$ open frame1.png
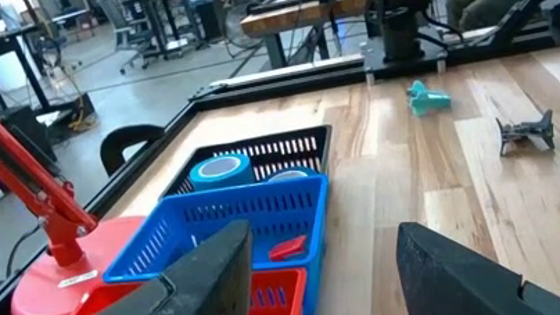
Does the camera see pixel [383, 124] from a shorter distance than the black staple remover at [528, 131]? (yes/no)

no

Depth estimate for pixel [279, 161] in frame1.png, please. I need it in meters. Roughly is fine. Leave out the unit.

0.49

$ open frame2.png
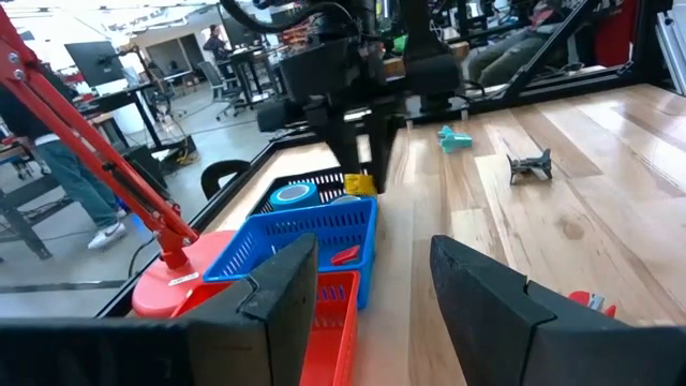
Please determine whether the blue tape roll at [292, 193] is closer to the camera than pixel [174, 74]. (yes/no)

yes

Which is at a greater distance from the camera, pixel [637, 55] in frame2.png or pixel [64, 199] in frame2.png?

pixel [64, 199] in frame2.png

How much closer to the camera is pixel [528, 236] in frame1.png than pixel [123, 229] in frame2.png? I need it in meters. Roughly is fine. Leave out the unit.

2.67

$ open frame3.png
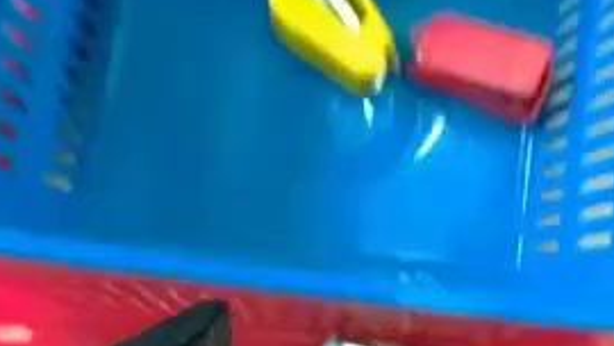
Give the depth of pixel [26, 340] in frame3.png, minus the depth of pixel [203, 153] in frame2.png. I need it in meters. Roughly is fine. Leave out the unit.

-4.19

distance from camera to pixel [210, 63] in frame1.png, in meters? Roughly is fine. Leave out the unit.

5.15

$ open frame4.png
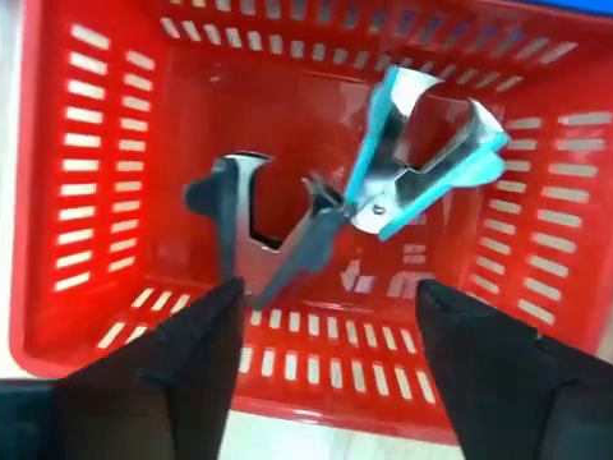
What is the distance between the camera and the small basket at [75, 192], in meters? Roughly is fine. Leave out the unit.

0.13

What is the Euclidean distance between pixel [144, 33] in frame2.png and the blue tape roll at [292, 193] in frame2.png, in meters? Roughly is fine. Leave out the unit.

4.99

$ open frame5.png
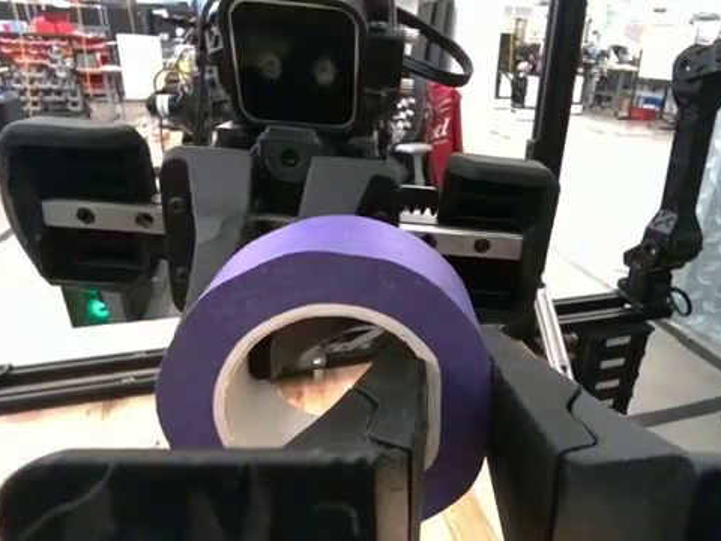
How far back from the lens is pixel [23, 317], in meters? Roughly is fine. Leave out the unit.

2.20

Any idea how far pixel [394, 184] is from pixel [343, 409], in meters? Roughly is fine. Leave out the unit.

0.11

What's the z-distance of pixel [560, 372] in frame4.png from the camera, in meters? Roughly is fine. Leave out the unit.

0.06

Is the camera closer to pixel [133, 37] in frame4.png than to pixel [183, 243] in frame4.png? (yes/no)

yes

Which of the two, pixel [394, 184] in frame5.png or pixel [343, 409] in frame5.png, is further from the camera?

pixel [394, 184] in frame5.png

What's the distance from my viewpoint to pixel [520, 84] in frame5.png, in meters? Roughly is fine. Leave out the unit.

4.14

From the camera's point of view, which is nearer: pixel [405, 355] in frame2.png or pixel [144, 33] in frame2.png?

pixel [405, 355] in frame2.png

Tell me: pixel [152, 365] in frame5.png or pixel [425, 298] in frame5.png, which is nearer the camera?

pixel [425, 298] in frame5.png

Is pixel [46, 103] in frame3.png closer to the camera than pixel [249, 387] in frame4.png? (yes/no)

no

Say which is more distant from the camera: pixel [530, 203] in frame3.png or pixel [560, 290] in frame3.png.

pixel [530, 203] in frame3.png

